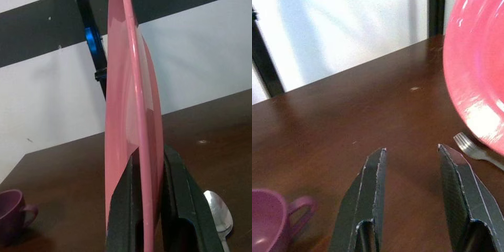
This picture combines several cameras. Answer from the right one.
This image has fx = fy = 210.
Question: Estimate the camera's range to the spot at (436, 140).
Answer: 34.7 cm.

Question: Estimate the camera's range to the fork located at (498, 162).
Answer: 28.9 cm.

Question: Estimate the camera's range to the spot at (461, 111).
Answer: 21.2 cm.

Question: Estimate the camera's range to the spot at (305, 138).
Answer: 39.5 cm.

